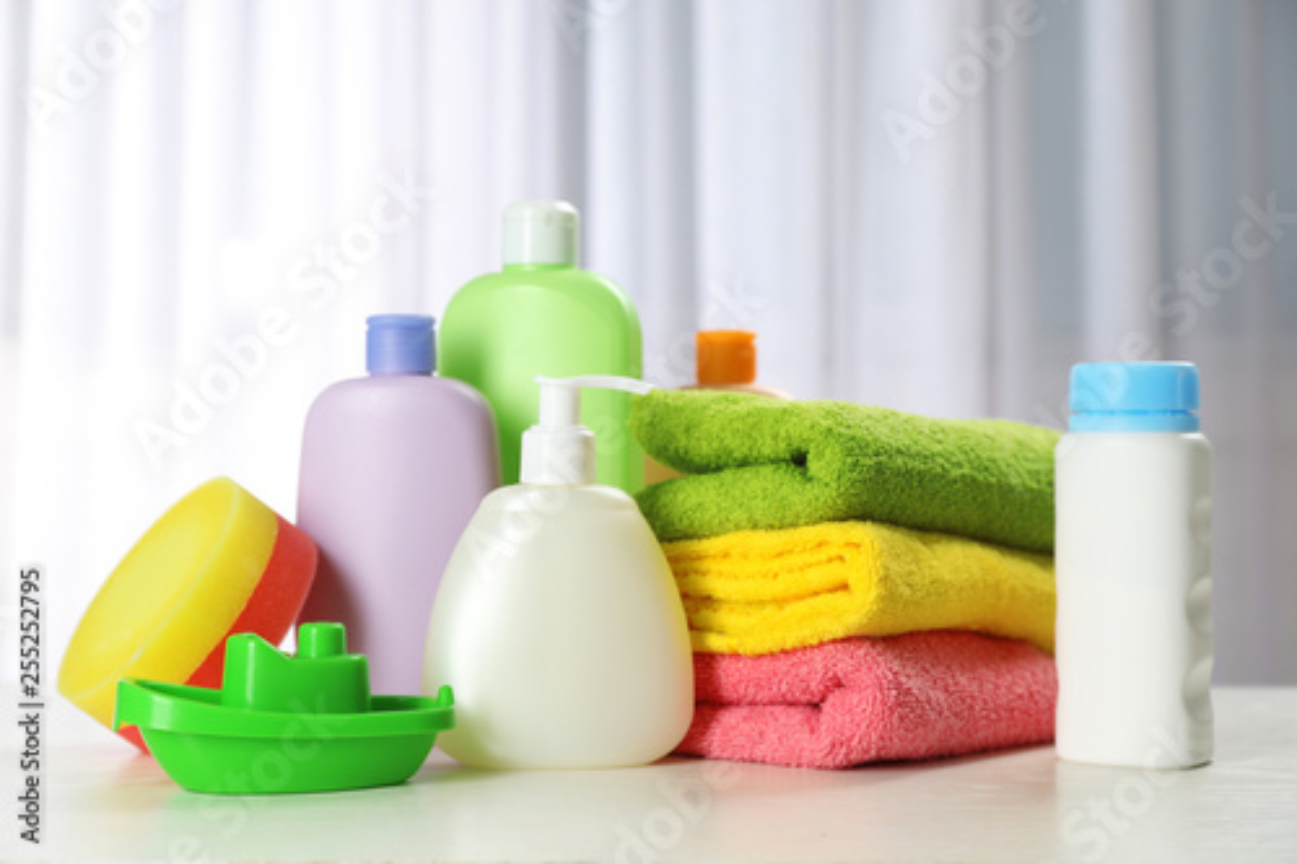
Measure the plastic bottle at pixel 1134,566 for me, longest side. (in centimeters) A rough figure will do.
16 cm
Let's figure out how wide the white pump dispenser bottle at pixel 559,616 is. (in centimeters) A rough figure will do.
10 cm
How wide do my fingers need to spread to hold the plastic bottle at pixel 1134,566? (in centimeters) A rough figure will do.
6 cm
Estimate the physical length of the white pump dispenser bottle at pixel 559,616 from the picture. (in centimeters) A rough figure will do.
15 cm
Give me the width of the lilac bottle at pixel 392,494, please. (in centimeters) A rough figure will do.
8 cm
